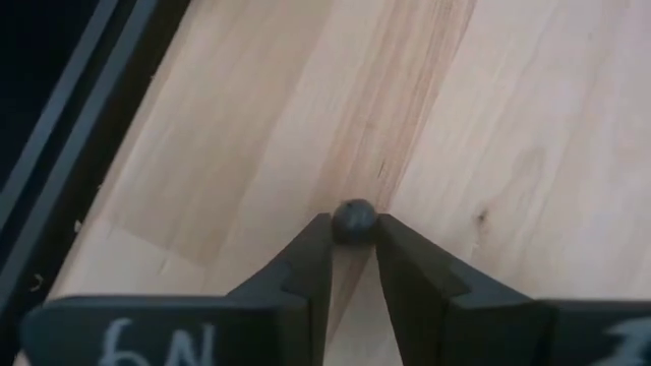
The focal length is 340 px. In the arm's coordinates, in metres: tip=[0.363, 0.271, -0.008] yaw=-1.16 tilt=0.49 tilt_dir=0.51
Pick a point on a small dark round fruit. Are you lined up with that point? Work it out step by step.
Small dark round fruit: at (355, 221)
Spot straight below the gripper: (356, 240)
Gap right in the picture ≈ 0.000 m
Gap up in the picture ≈ 0.007 m
Picture right, in the arm's axes = (cos(yaw), sin(yaw)) = (cos(-1.16), sin(-1.16)) = (0.399, -0.917)
Picture up, in the arm's axes = (-sin(yaw), cos(yaw)) = (0.917, 0.399)
Move = gap right × picture right + gap up × picture up = 0.000 × (0.399, -0.917) + 0.007 × (0.917, 0.399) = (0.006, 0.003) m
Target = tip + move = (0.363, 0.271) + (0.006, 0.003) = (0.369, 0.274) m
Length of the move = √(0.006² + 0.003²) = 0.007 m
Lined up (within 0.02 m)? 0.007 < 0.02, so yes
